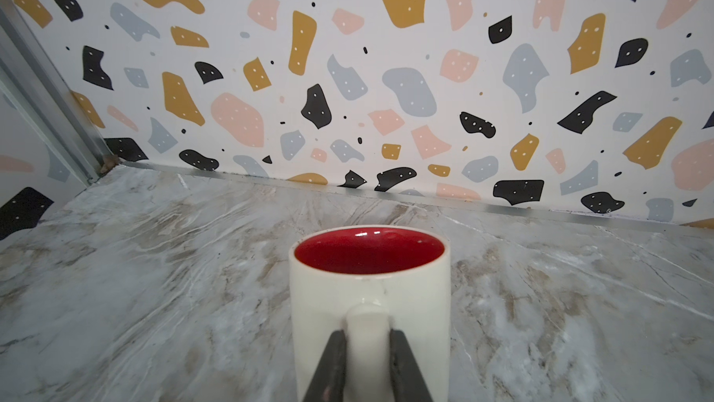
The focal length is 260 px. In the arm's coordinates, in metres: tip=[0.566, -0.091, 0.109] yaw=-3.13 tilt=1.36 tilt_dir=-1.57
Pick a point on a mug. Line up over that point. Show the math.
Mug: pixel (373, 289)
Going straight down, the gripper lands at: (372, 345)
Gap right in the image ≈ -0.001 m
Gap up in the image ≈ 0.011 m
Image right, in the arm's axes = (cos(yaw), sin(yaw)) = (cos(-3.13), sin(-3.13)) = (-1.000, -0.012)
Image up, in the arm's axes = (-sin(yaw), cos(yaw)) = (0.012, -1.000)
Move = gap right × image right + gap up × image up = -0.001 × (-1.000, -0.012) + 0.011 × (0.012, -1.000) = (0.001, -0.011) m
New position = tip + move = (0.566, -0.091) + (0.001, -0.011) = (0.567, -0.102) m
Distance to move = √(0.001² + (-0.011)²) = 0.011 m
Already lined up (within 0.02 m)? 0.011 < 0.02, so yes
